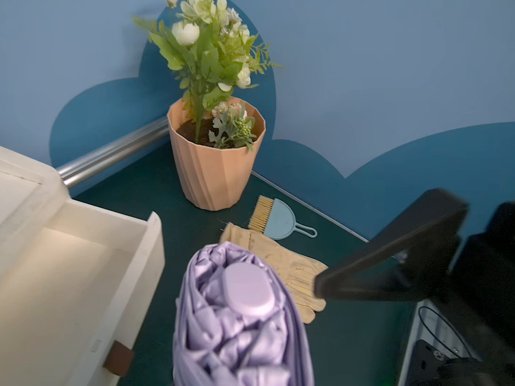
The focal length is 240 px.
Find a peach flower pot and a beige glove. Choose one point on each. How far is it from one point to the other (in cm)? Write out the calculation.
Peach flower pot: at (213, 170), depth ≈ 46.5 cm
Beige glove: at (297, 268), depth ≈ 49.9 cm
Offset across the image ≈ 25.2 cm
Depth offset = 49.9 − 46.5 = 3.4 cm
Distance = √(offset across the image² + depth offset²) = √(25.2² + 3.4²) = 25.4 cm
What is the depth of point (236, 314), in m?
0.078
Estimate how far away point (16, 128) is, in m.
0.414
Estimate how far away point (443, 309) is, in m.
0.141
